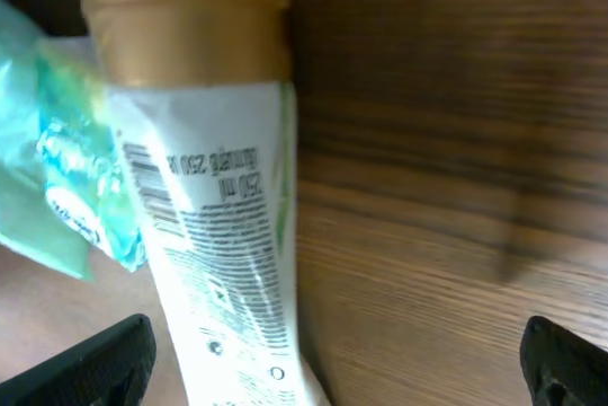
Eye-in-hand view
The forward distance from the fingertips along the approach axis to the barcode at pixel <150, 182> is 9 mm.
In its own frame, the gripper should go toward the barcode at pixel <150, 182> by 44 mm to the left and 39 mm up.
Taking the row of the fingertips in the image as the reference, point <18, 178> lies above it.
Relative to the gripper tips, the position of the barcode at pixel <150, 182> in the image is higher.
